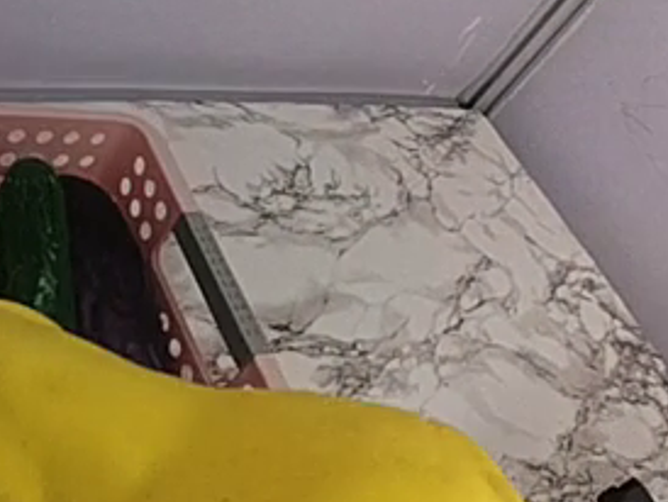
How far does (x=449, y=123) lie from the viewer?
80.9 centimetres

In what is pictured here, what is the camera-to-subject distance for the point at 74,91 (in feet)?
1.736

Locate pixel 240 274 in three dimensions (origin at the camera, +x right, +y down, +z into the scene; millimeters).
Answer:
(-57, 14, 501)

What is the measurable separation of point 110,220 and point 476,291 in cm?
35.2

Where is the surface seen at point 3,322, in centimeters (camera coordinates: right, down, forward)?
(-3.9, 0.9, 9.2)

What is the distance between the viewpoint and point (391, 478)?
0.251ft

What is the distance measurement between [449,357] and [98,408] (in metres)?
0.501

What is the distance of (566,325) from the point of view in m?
0.691

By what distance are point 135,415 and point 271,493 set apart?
0.018 metres

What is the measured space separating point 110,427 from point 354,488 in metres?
0.026

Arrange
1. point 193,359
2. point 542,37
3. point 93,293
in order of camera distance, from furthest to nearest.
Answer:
point 542,37, point 193,359, point 93,293

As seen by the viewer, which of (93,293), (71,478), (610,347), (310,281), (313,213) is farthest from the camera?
(610,347)

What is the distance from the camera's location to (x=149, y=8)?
1.703 feet

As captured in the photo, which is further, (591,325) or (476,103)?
(476,103)

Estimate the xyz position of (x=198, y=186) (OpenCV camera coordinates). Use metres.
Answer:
(-0.088, -0.042, 0.530)

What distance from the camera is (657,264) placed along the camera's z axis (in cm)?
80.0

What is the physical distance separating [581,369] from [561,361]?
2.7cm

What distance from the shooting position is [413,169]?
70.9 cm

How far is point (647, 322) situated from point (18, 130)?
664mm

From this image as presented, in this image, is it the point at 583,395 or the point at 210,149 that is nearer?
the point at 210,149

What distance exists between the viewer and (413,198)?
67.6 cm

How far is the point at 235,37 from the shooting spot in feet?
1.960

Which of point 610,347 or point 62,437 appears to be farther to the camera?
point 610,347
